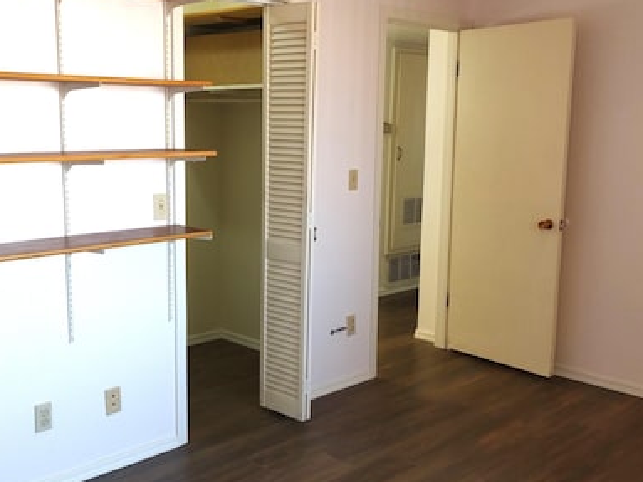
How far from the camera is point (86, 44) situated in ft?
9.86

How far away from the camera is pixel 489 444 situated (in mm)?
3699

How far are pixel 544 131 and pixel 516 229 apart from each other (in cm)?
61

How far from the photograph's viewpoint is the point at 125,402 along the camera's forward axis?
3.31 metres

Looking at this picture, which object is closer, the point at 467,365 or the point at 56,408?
the point at 56,408

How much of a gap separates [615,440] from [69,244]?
2762mm

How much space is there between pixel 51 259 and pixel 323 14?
6.33 feet

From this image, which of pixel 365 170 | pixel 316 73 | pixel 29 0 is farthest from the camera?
pixel 365 170

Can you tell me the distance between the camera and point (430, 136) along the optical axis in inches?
203

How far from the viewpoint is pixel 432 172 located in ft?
17.0

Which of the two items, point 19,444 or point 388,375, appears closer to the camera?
point 19,444

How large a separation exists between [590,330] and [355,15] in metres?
2.32

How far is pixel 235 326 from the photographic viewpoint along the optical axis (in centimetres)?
522

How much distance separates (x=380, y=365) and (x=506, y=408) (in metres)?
0.92

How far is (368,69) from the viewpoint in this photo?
14.0 ft

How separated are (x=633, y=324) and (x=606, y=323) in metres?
0.16

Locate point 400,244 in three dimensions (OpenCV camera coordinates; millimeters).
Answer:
(694, 31, 6742)

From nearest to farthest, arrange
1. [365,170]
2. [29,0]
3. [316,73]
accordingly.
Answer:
[29,0]
[316,73]
[365,170]

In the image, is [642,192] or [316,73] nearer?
[316,73]

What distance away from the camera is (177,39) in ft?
10.8

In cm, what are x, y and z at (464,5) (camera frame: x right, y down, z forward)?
(91, -150, 490)

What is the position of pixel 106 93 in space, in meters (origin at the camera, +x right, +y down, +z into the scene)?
(-0.89, -0.61, 3.10)

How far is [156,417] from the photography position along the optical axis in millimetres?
3440
